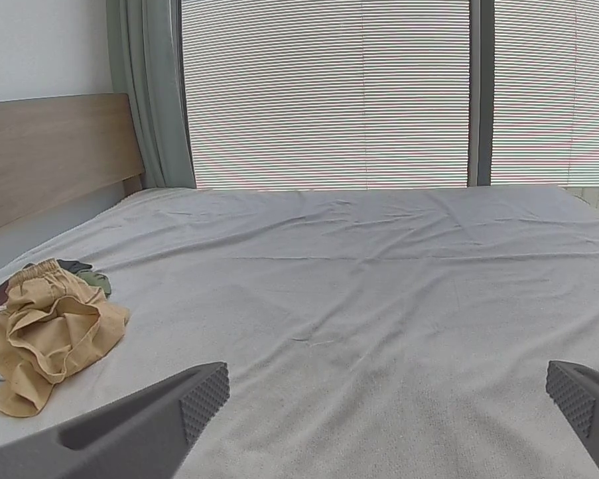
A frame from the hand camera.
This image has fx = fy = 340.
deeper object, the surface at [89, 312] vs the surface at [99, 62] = the surface at [99, 62]
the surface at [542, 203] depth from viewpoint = 3ft
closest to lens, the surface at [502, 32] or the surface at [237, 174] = the surface at [502, 32]
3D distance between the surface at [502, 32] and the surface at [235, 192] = 4ft
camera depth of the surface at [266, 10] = 5ft
